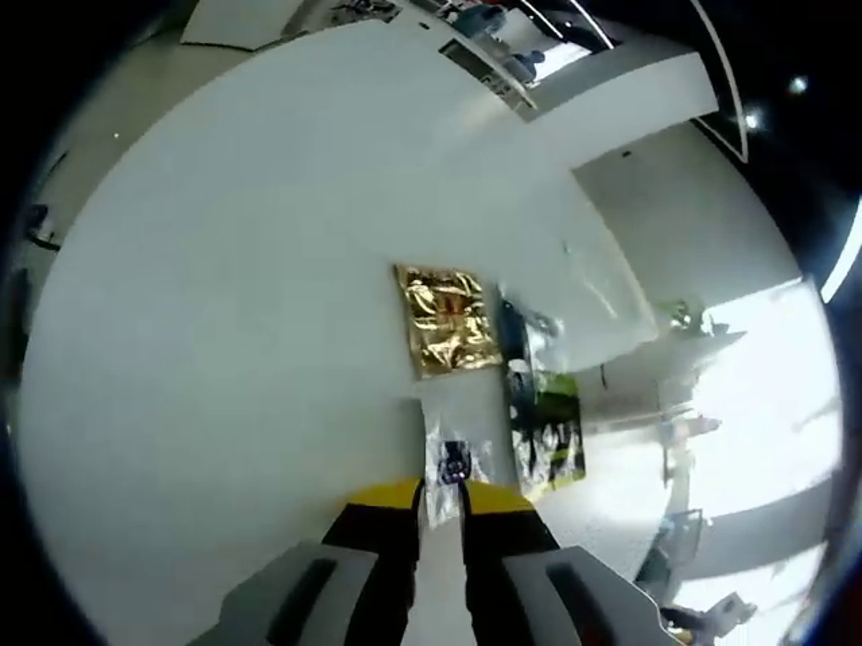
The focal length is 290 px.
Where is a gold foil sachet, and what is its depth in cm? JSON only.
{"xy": [447, 316], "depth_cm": 15.3}
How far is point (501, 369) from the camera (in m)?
0.17
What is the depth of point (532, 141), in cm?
50.1
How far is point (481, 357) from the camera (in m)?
0.16
